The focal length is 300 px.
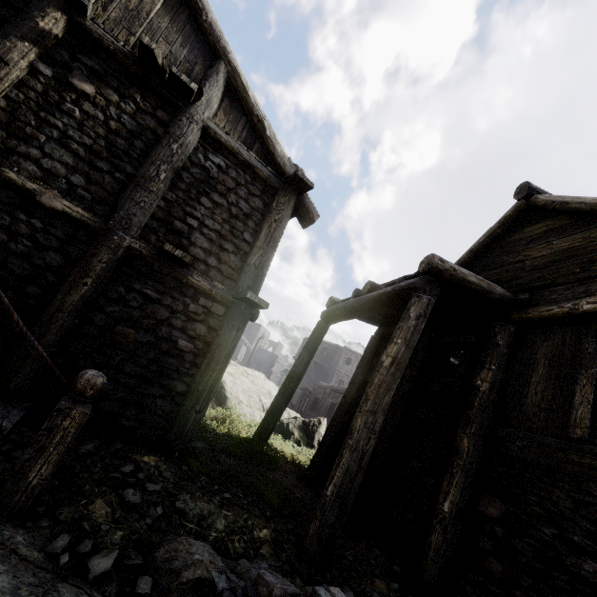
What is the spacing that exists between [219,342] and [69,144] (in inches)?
157

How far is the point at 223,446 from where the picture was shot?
281 inches

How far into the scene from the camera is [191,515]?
389 centimetres

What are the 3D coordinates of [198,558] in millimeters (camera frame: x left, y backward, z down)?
(975, -2944, 2523)

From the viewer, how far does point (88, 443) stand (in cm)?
411

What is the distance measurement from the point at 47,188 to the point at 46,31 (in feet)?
8.09

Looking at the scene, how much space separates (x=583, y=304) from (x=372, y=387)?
3769mm

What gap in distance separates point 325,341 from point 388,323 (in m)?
27.5

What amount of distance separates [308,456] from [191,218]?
30.7 ft

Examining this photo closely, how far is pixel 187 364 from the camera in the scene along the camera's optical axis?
557 cm

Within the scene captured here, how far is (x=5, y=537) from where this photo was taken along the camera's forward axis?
7.99ft

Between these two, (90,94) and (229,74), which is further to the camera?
(229,74)

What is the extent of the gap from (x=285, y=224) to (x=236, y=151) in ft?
5.79

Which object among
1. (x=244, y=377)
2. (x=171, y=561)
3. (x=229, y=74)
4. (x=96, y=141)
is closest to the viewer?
(x=171, y=561)

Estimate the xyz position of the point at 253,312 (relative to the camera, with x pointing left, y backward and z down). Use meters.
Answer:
(0.93, -6.23, 0.30)

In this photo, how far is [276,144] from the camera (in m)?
6.84

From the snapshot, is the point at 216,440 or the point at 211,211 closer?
the point at 211,211

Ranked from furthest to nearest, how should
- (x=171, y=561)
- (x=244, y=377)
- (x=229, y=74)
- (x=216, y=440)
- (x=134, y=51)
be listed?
(x=244, y=377) > (x=216, y=440) > (x=229, y=74) > (x=134, y=51) > (x=171, y=561)

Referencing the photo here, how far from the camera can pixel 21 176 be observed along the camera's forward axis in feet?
14.7

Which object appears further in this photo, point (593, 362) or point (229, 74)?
point (229, 74)

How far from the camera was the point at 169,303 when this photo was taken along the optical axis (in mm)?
5439

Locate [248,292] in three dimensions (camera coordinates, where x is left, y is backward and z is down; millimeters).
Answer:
(931, -5557, -98)

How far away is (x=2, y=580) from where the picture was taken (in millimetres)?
2096
